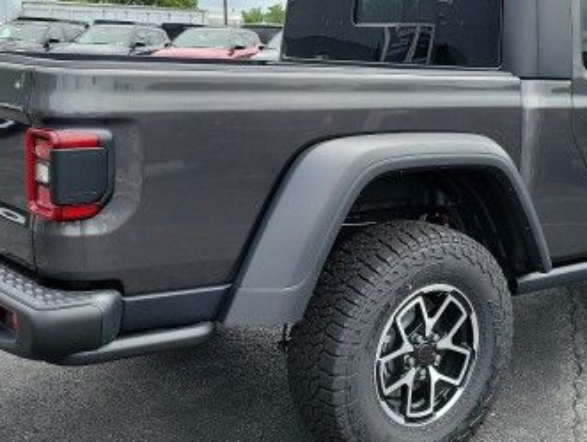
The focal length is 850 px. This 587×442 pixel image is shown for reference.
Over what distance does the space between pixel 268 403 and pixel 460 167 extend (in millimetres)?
1281

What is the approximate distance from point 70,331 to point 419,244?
1.09 metres

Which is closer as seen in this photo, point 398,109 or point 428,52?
point 398,109

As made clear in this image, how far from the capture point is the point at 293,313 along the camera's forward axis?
2460mm

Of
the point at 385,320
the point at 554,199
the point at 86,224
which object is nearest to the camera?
the point at 86,224

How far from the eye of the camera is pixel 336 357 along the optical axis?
254 cm

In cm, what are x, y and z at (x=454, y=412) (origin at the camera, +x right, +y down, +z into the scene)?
(55, 65, 286)

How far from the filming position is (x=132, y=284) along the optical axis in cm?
233

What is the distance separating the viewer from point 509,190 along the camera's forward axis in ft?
9.51

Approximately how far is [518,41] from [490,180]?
56 cm

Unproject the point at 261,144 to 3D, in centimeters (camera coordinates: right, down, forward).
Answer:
(-9, -22, 241)

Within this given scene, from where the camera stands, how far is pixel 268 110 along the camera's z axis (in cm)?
241

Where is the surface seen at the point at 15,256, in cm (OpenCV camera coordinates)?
(-77, 10, 247)

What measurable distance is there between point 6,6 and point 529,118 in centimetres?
5695

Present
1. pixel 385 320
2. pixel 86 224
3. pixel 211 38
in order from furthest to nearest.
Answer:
pixel 211 38
pixel 385 320
pixel 86 224

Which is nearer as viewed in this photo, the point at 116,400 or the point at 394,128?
the point at 394,128

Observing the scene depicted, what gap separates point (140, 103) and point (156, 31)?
50.0ft

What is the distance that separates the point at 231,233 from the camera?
95.8 inches

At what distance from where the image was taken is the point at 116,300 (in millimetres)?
2288

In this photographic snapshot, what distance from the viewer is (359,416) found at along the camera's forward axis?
102 inches

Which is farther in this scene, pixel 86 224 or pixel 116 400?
pixel 116 400

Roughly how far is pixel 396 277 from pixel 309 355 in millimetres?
354

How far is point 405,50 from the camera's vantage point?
11.7 feet
